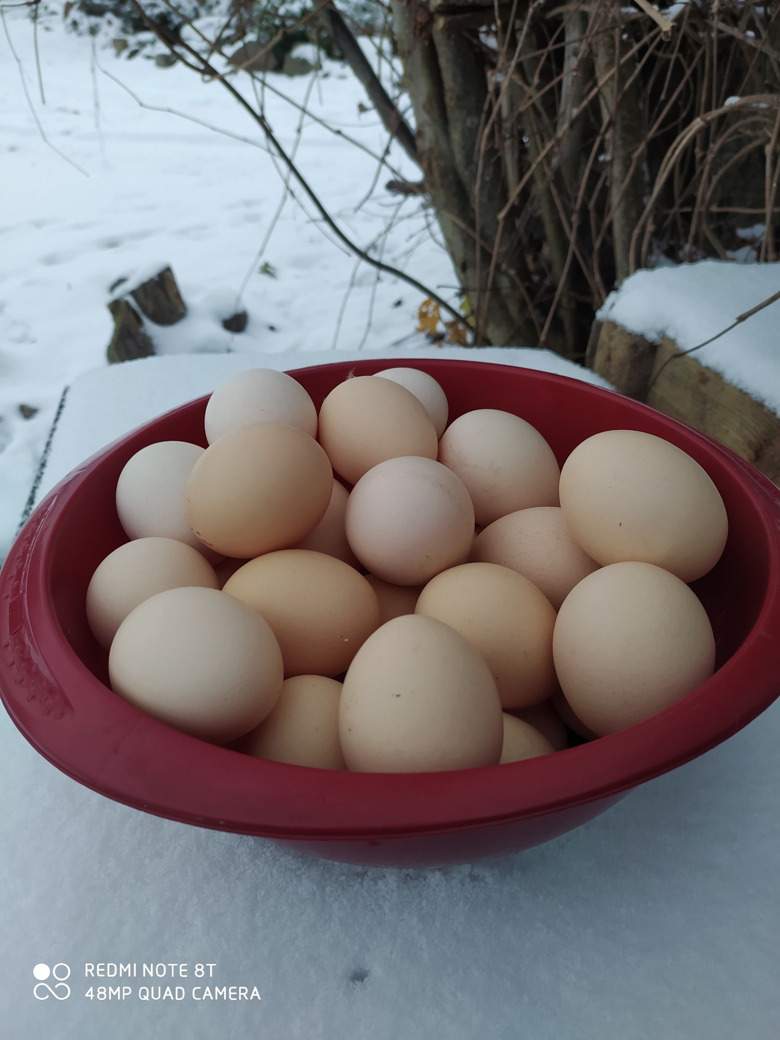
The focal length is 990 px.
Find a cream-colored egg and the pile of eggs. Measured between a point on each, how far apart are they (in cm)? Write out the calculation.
Cream-colored egg: pixel (641, 504), depth ≈ 32.0 cm
Pile of eggs: pixel (403, 580), depth ≈ 34.4 cm
Offset in the image plane ≈ 8.1 cm
Depth offset = 34.4 - 32.0 = 2.4 cm
Straight-line distance = √(offset in the image plane² + depth offset²) = √(8.1² + 2.4²) = 8.4 cm
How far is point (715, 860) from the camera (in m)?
0.307
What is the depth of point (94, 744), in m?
0.257
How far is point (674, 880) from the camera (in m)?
0.304
